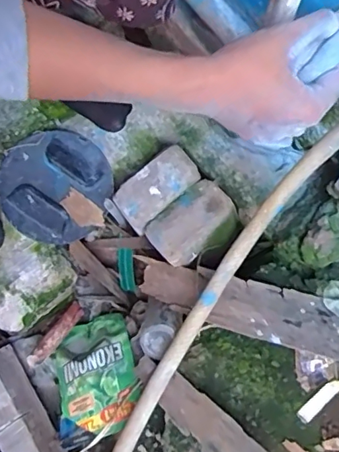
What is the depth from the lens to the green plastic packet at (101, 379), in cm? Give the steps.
Edges: (97, 316), (97, 435)
Real size across the line of sight ≈ 14.7 cm
Size in the image = 435 - 316 = 119 px
Focal length ≈ 490 px
Distance from the camera = focal length × real size / size in the image = 490 × 14.7 / 119 = 60.5 cm
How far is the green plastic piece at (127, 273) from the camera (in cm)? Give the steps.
Edges: (124, 248), (128, 292)
Real size across the line of sight ≈ 6.6 cm
Size in the image = √((128 - 124)² + (292 - 248)²) = 44 px
Distance from the camera = focal length × real size / size in the image = 490 × 6.6 / 44 = 73.5 cm
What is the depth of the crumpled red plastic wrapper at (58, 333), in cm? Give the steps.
Edges: (80, 304), (30, 366)
Real size across the line of sight ≈ 10.5 cm
Size in the image = √((80 - 30)² + (366 - 304)²) = 80 px
Distance from the camera = focal length × real size / size in the image = 490 × 10.5 / 80 = 64.3 cm
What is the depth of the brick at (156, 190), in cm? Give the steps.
Edges: (124, 218), (189, 156)
Real size across the line of sight ≈ 11.1 cm
Size in the image = √((189 - 124)² + (218 - 156)²) = 90 px
Distance from the camera = focal length × real size / size in the image = 490 × 11.1 / 90 = 60.4 cm
